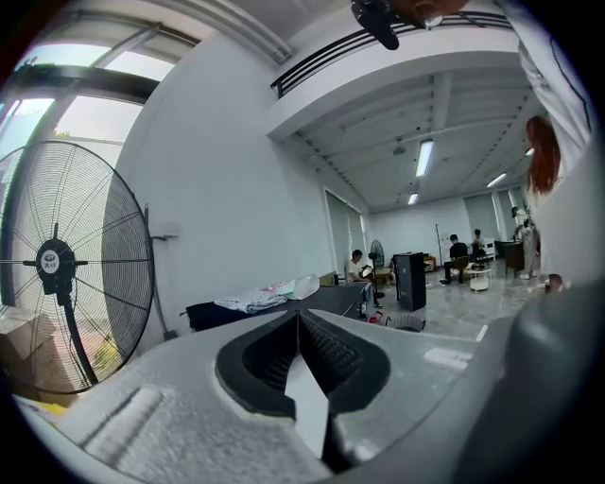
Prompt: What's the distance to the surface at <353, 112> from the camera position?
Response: Approximately 51.8 inches.

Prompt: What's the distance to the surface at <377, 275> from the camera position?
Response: Approximately 138.9 inches.

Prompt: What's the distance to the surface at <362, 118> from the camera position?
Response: Approximately 54.6 inches.

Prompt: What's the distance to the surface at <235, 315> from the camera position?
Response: Approximately 15.8 inches.

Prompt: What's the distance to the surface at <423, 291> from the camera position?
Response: Approximately 79.5 inches.

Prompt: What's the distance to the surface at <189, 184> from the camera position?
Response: Approximately 27.8 inches.

